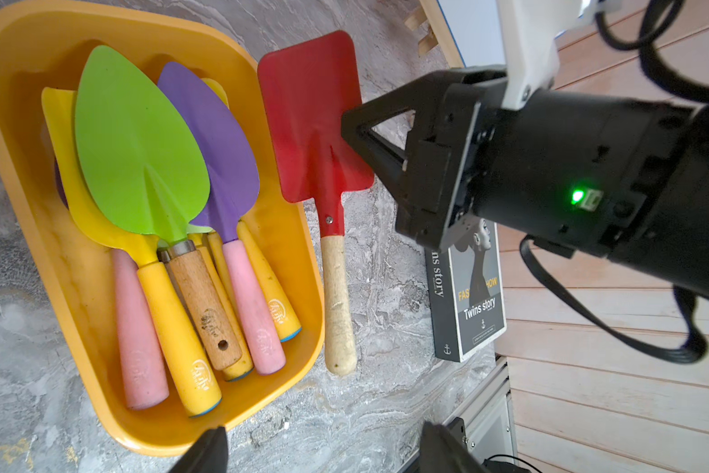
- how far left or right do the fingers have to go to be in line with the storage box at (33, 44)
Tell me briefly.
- 14.4 centimetres to the left or so.
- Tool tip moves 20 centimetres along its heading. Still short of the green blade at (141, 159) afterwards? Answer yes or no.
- No
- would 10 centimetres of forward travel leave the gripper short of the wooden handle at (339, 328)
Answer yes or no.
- No
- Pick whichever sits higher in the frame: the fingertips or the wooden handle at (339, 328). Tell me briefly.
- The wooden handle at (339, 328) is higher in the frame.
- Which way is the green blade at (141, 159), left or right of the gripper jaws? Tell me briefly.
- Left for the green blade at (141, 159).
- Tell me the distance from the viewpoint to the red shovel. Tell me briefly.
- Estimated at 17.8 centimetres.
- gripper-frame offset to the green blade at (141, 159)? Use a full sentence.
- Move 10.7 centimetres to the left, 6.0 centimetres up and 12.3 centimetres forward.
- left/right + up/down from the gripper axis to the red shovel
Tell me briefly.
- Correction is 0.8 centimetres to the left and 10.2 centimetres up.
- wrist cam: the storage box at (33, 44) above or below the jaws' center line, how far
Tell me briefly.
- Move 11.2 centimetres up.
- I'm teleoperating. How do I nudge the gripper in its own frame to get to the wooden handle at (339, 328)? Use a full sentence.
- The gripper should go 0.9 centimetres to the right, 2.5 centimetres down and 8.3 centimetres forward.
